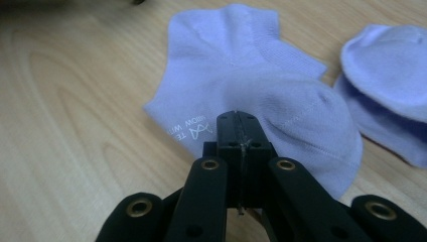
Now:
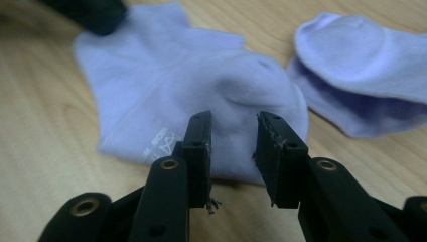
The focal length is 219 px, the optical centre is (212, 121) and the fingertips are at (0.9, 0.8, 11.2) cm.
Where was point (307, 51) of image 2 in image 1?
[357, 72]
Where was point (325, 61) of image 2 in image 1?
[381, 83]
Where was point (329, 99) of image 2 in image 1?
[386, 123]
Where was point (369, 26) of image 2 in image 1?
out of view
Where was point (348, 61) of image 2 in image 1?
[410, 82]
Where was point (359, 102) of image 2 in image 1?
[423, 126]
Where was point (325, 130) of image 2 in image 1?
[385, 160]
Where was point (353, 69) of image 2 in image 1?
[416, 92]
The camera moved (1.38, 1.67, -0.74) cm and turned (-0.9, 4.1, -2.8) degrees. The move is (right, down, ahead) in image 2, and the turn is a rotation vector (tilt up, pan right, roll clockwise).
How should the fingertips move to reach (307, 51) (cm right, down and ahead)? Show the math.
Same point in image 1: (357, 72)
Lens distortion: small
With the camera's turn undone = (357, 72) rotated by (0.9, -4.1, 2.8) degrees = (338, 77)
Shift in x = 338 - 307 = 31 px
Pixels from centre = 338 - 212 = 126 px
Depth = (focal length * move right - pixels from centre * move ahead) / shift = (219 * 1.38 - 126 * (-0.74)) / 31 = (302.22 - (-93.24)) / 31 = 395.46 / 31 = 12.8 cm
Right of the camera = (x - centre x) * depth / focal length = (307 - 212) * 12.8 / 219 = 5.6 cm
Down from the camera = (y - centre y) * depth / focal length = (51 - 121) * 12.8 / 219 = -4.1 cm
Offset = (right, down, depth) - fingertips = (5.6, -4.1, 12.8) - (0.9, 0.8, 11.2) = (4.7, -4.9, 1.6) cm
Is that point where the fingertips would close? no
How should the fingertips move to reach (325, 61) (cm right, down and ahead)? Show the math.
Same point in image 1: (381, 83)
Lens distortion: small
With the camera's turn undone = (381, 83) rotated by (0.9, -4.1, 2.8) degrees = (359, 89)
Shift in x = 359 - 325 = 34 px
Pixels from centre = 359 - 212 = 147 px
Depth = (focal length * move right - pixels from centre * move ahead) / shift = (219 * 1.38 - 147 * (-0.74)) / 34 = (302.22 - (-108.78)) / 34 = 411 / 34 = 12.1 cm
Right of the camera = (x - centre x) * depth / focal length = (325 - 212) * 12.1 / 219 = 6.2 cm
Down from the camera = (y - centre y) * depth / focal length = (61 - 121) * 12.1 / 219 = -3.3 cm
Offset = (right, down, depth) - fingertips = (6.2, -3.3, 12.1) - (0.9, 0.8, 11.2) = (5.3, -4.1, 0.9) cm
Is that point where the fingertips would close? no
